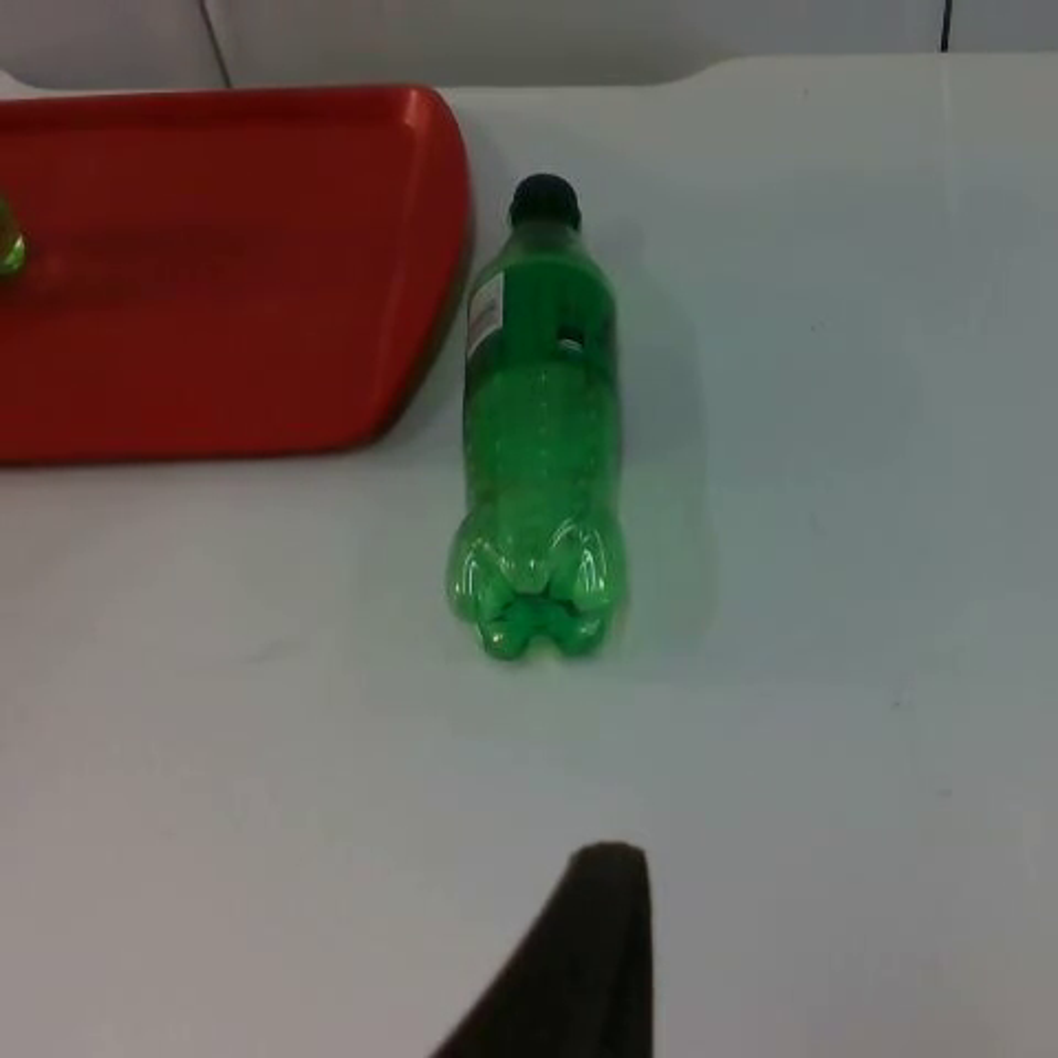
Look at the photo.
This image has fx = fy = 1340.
(1) Could you tell me the width of the bottle @ (536, 571)? Round it.
Solution: 6 centimeters
(2) which is nearer, the red tray @ (232, 287) or the bottle @ (536, 571)
Solution: the bottle
(3) If you stretched a string from the red tray @ (232, 287) straight to the bottle @ (536, 571), how long would it be? Round it.
Solution: 26 centimeters
